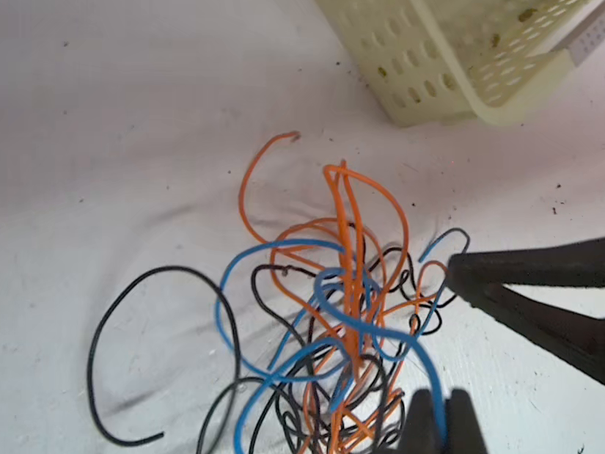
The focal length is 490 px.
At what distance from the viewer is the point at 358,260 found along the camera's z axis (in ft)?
0.81

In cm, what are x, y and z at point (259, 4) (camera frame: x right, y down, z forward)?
(-2.0, -10.1, 23.9)

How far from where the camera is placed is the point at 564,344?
16.0 centimetres

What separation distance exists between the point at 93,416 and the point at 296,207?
0.347ft

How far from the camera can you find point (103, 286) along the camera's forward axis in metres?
0.23

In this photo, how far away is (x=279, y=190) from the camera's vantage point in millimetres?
245

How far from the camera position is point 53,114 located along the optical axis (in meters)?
0.22

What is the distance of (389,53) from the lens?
0.21m

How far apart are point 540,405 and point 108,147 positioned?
27.2cm

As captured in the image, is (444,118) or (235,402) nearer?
(444,118)

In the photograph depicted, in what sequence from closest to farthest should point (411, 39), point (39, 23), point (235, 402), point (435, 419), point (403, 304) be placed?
point (435, 419), point (411, 39), point (39, 23), point (235, 402), point (403, 304)

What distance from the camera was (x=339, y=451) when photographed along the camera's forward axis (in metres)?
0.26

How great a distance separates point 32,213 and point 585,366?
20.9 centimetres

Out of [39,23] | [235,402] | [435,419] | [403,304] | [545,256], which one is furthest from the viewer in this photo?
[403,304]

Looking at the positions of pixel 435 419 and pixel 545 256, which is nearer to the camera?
pixel 435 419

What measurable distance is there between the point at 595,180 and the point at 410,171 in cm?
15.6

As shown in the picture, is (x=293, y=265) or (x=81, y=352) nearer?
(x=81, y=352)

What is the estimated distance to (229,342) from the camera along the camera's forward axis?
24.1 cm

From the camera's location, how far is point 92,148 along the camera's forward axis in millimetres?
223

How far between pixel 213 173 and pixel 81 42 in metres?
0.07

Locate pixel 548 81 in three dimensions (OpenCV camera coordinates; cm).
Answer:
(10.8, -5.9, 19.3)

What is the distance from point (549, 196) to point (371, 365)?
15.5 centimetres

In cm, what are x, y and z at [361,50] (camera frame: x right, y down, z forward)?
(2.9, -8.2, 23.7)
